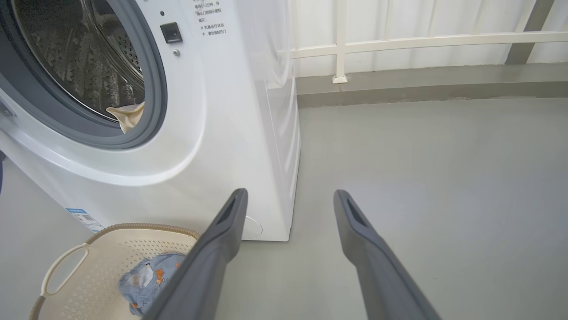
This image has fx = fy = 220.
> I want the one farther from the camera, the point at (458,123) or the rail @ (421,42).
That's the rail @ (421,42).
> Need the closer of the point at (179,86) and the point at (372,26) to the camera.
The point at (179,86), it seems.
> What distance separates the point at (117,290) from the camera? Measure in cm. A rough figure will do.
47 cm from the camera.
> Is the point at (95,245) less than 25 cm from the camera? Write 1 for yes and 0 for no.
0
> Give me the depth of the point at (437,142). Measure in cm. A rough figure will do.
It's 71 cm away.
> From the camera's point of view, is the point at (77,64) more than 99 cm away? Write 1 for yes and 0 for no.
0
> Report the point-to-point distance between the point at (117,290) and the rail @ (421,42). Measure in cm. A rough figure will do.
Around 131 cm, point to point.
